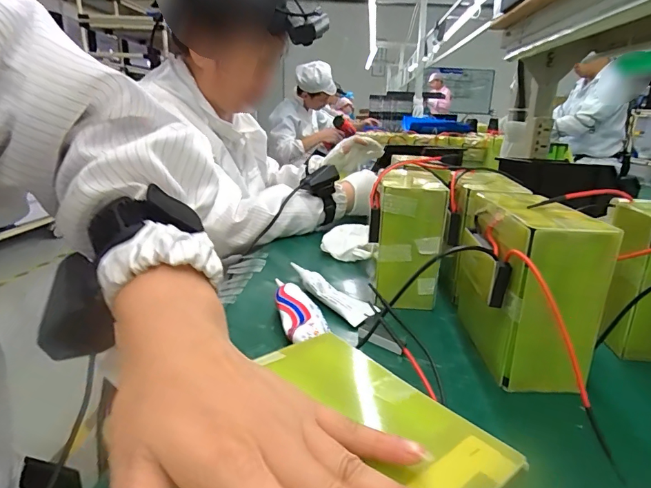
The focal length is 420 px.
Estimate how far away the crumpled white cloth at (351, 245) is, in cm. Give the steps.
Endpoints: (320, 245), (376, 245)
Real size ≈ 9.0 cm
Size in the image = 376 - 320 = 56 px
Depth = focal length · real size / size in the image = 420 · 9.0 / 56 = 67.5 cm
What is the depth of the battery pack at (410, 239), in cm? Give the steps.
Endpoints: (415, 169), (406, 309)
Real size ≈ 16.8 cm
Size in the image = √((415 - 406)² + (309 - 169)²) = 140 px
Depth = focal length · real size / size in the image = 420 · 16.8 / 140 = 50.4 cm
